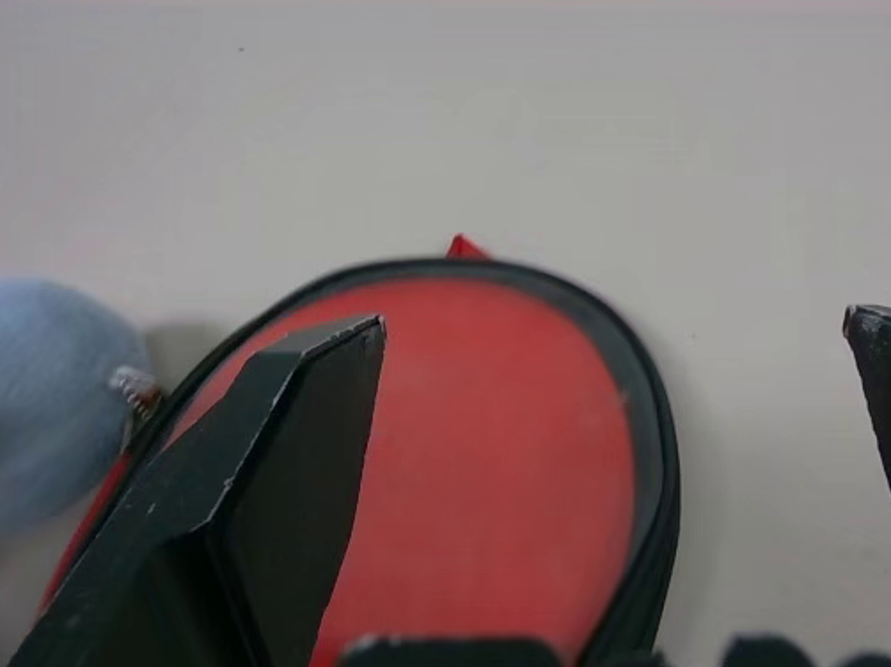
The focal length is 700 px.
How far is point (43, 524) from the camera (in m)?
0.203
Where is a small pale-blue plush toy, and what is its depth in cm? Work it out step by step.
Location: (64, 376)
Endpoints: (64, 288), (64, 508)
Size in pixels = 508 - 288 = 220 px
True size ≈ 6.6 cm
Distance from the camera = focal length * true size / size in pixels = 700 * 6.6 / 220 = 21.0 cm
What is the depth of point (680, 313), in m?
0.237
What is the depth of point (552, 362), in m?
0.223
